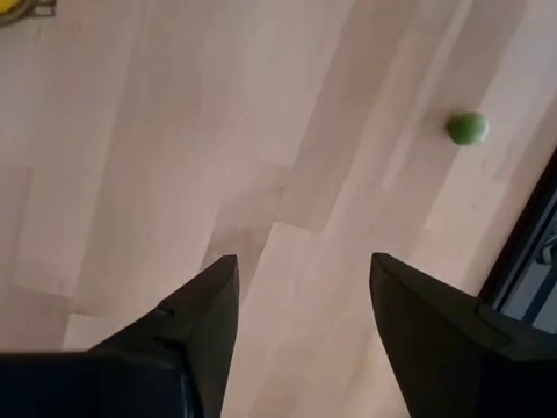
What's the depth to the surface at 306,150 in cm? 30.9
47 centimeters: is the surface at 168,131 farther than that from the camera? no
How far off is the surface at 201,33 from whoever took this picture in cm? 26.6
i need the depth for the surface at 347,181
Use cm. 32.5
